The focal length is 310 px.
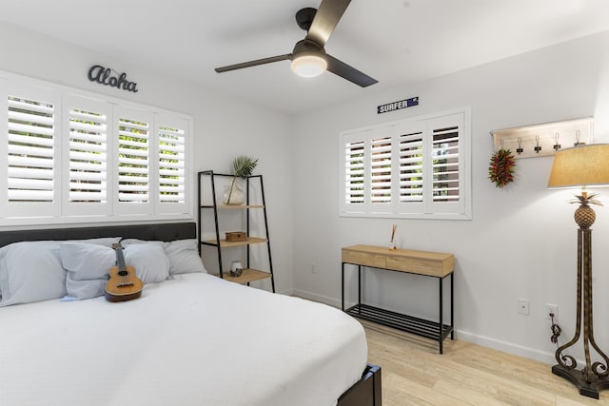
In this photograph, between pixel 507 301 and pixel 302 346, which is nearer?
pixel 302 346

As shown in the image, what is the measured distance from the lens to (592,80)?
7.60 feet

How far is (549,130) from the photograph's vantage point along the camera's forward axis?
8.05ft

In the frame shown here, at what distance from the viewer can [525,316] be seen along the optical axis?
261 cm

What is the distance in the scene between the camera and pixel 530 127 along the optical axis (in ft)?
8.21

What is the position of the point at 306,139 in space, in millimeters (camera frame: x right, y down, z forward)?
(32, -845, 4156)

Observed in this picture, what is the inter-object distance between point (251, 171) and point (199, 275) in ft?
4.83

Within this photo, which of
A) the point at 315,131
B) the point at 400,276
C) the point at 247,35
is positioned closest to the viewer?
the point at 247,35

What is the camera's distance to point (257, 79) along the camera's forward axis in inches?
122

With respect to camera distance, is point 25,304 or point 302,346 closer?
point 302,346

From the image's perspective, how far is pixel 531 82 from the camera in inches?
101

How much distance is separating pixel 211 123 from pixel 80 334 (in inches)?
97.8

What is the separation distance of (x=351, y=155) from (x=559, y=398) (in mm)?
2713

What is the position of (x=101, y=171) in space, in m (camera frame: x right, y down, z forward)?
(-1.69, -0.26, 2.60)

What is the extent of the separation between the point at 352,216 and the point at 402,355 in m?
1.56

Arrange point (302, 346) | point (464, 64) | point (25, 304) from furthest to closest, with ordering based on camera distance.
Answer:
point (464, 64), point (25, 304), point (302, 346)

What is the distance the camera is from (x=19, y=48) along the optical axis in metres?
2.22

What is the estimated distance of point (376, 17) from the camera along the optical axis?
2072mm

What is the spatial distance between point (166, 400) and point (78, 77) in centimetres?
262

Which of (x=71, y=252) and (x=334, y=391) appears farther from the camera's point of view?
(x=71, y=252)

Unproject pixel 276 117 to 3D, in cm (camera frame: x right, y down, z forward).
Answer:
(-37, -112, 411)

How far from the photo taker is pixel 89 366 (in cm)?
109

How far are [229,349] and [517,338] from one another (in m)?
2.58
